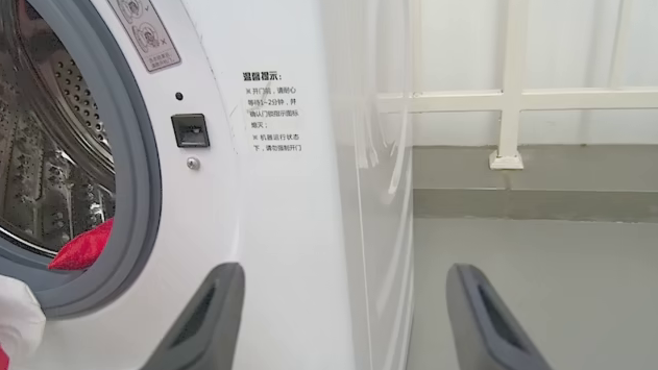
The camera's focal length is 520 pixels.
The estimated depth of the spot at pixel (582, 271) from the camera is 33.5 inches.
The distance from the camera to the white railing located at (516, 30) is 37.2 inches.
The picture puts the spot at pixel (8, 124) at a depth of 26.1 inches.
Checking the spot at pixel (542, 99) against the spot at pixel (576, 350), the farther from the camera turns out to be the spot at pixel (542, 99).
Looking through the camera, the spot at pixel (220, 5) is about 10.2 inches away.
